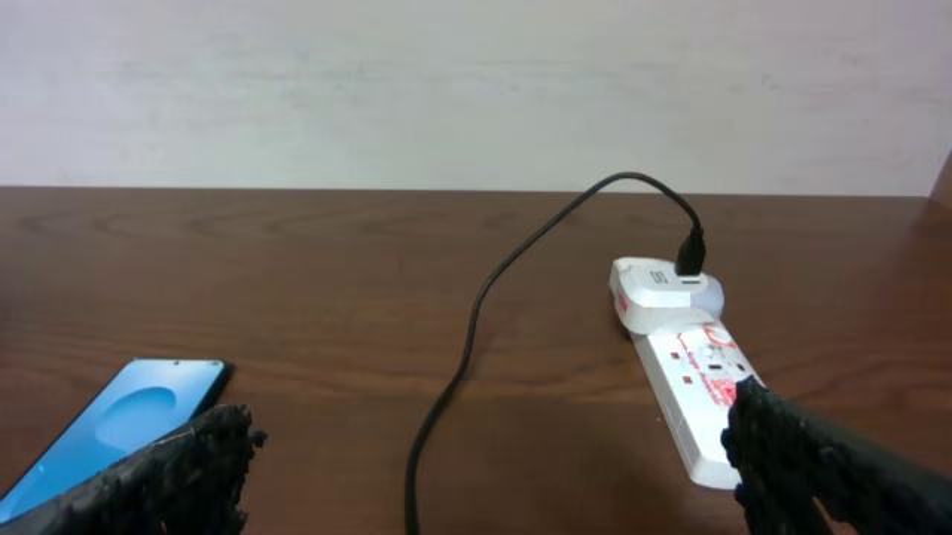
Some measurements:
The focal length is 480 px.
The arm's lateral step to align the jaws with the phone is 0.21 meters to the left.
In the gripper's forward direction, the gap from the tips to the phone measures 0.18 meters.
